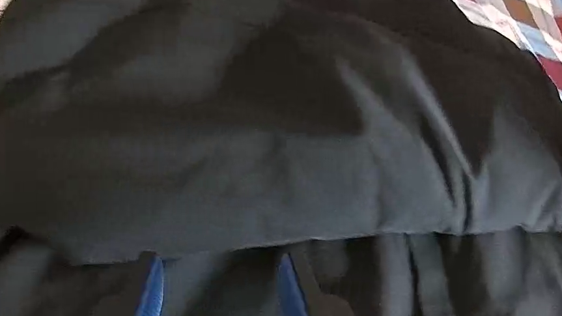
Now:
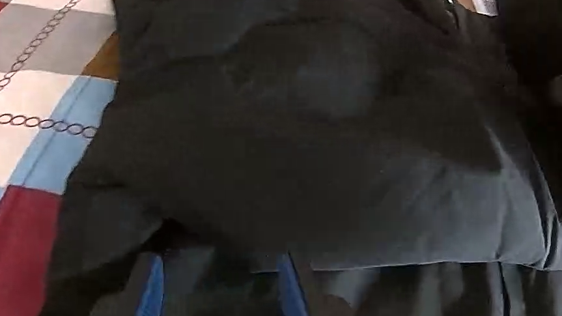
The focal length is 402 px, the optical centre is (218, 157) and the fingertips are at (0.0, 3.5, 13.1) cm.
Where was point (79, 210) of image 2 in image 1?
out of view
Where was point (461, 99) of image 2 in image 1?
[326, 62]
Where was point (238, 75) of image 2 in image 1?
[72, 80]
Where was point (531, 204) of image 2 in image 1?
[425, 164]
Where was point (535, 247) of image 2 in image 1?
[437, 210]
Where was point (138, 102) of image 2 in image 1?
out of view
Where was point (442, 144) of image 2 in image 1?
[280, 114]
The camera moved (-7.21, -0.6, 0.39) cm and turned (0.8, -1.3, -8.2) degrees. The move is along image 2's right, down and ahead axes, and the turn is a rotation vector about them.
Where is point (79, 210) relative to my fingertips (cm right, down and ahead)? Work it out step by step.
Match in image 1: out of view, so can't triangulate
Estimated depth: about 14.4 cm
Right of the camera: about -5.2 cm
Down from the camera: about 2.0 cm
From the fingertips = (right, down, depth) - fingertips = (-5.2, 2.0, 14.4) - (0.0, 3.5, 13.1) = (-5.2, -1.5, 1.3) cm
Would closing now pinch that exact spot? no
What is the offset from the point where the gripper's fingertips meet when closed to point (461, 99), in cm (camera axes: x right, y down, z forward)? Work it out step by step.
Match in image 1: (326, 62)
Lens distortion: too large to triangulate
Estimated depth: about 19.6 cm
Right of the camera: about 13.8 cm
Down from the camera: about -3.3 cm
From the fingertips = (right, down, depth) - fingertips = (13.8, -3.3, 19.6) - (0.0, 3.5, 13.1) = (13.8, -6.8, 6.5) cm
Would closing now pinch that exact spot? no
